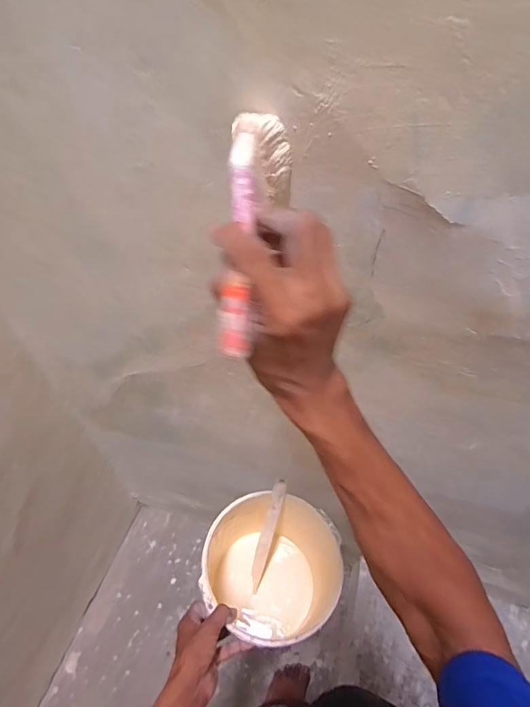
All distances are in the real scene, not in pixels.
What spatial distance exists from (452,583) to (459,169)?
302mm

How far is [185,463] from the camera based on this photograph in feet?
4.726

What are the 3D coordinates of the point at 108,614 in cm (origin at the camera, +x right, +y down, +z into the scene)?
(-50.8, 84.8, 135.2)

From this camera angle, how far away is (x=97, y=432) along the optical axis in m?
1.080

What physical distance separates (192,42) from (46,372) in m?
0.726

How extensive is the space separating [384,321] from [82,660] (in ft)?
4.793

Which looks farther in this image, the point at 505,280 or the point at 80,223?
the point at 80,223

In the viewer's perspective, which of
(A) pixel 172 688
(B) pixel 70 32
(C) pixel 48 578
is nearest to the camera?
(B) pixel 70 32

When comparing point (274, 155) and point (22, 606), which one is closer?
point (274, 155)

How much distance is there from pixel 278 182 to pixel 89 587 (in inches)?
55.55

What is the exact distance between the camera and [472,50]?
252 mm

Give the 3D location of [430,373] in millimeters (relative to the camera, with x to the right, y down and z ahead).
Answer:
(205, 25, 517)

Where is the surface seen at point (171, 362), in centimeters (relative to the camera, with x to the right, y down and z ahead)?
(-15.0, 1.5, 66.7)

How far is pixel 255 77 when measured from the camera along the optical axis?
30.1 centimetres

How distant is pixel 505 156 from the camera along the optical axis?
11.41 inches

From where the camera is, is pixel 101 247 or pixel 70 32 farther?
pixel 101 247

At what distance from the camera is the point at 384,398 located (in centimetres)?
58.4

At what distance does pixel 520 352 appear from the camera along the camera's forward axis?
1.439ft

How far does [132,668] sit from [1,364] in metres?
1.082

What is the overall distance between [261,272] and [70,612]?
1402 millimetres

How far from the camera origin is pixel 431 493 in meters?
0.756

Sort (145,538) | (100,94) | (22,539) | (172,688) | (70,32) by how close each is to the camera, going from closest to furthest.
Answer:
1. (70,32)
2. (100,94)
3. (172,688)
4. (22,539)
5. (145,538)

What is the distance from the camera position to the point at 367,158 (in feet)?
1.043
